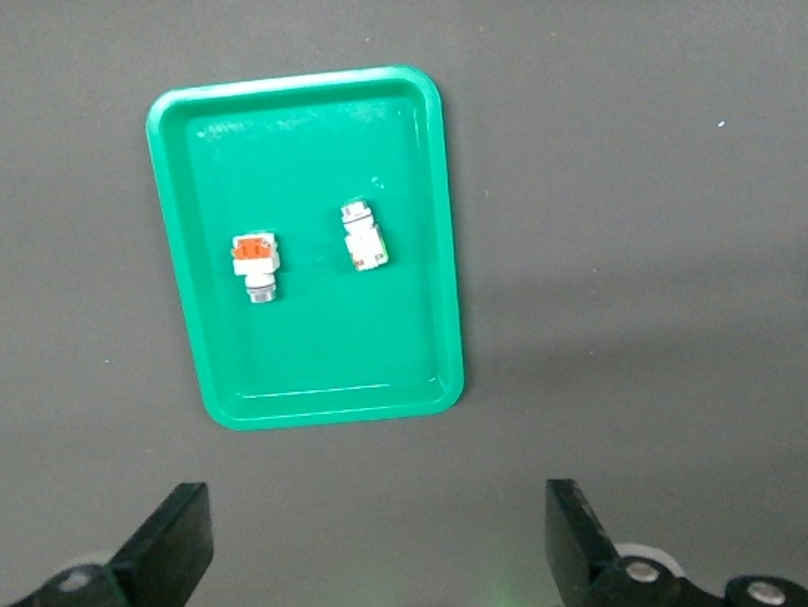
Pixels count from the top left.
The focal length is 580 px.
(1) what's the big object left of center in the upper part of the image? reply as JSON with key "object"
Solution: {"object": "green tray"}
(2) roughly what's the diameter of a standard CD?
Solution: A standard CD is about 12 cm across.
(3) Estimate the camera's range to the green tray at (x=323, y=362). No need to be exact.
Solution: I'd say 595 mm.
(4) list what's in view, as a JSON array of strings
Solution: ["green tray", "small white part with an orange section and a silver end", "small white part with a silver end", "two black gripper fingers", "grey surface"]
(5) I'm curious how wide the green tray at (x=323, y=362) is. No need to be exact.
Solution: Approximately 264 mm.
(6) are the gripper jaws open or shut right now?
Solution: The gripper jaws are open, with a wide gap between them.
